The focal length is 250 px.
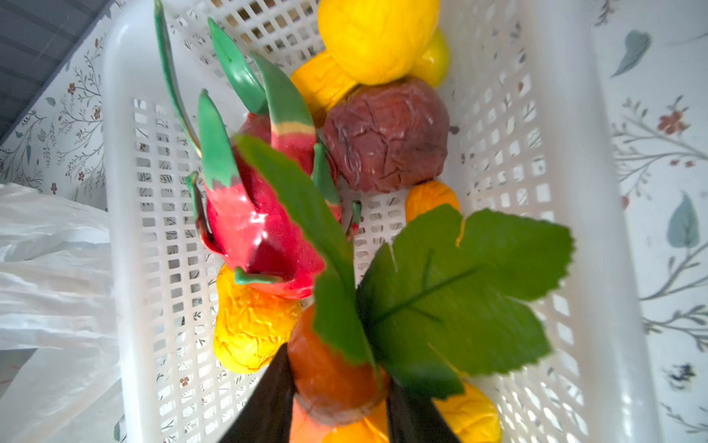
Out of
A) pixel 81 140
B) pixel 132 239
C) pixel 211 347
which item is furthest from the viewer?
pixel 81 140

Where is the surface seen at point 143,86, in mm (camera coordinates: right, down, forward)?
(-146, -89, 183)

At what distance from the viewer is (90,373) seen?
16.1 centimetres

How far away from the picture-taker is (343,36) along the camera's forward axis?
0.403ft

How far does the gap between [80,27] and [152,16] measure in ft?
1.271

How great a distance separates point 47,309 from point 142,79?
6.04 inches

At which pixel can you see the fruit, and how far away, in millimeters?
(260, 237), 141 millimeters

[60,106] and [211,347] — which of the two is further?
[60,106]

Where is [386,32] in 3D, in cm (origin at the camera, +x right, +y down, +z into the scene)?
(2.2, -8.2, 11.9)

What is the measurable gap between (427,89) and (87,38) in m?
0.502

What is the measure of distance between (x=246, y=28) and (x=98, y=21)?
364 mm

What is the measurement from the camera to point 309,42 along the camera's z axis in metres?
0.194

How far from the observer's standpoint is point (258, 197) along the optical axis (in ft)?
0.447

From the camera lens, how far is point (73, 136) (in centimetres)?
37.1

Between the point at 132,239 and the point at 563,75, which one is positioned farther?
the point at 132,239

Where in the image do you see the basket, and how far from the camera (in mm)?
[115,192], 172 mm

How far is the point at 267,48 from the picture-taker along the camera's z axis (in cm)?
19.5

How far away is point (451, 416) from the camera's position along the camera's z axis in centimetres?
14.4

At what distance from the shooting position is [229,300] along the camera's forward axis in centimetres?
19.0
